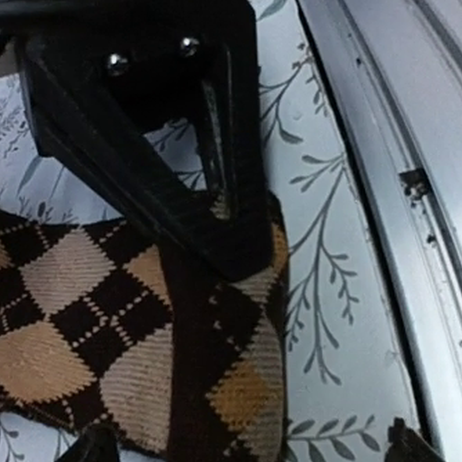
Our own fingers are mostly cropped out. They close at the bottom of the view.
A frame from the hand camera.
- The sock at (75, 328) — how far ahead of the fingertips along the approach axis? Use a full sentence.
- Measured along the approach axis, the fingertips are short of the sock at (75, 328) by 5.5 centimetres.
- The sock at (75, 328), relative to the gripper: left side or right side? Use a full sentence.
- To center on the sock at (75, 328), the arm must translate left.
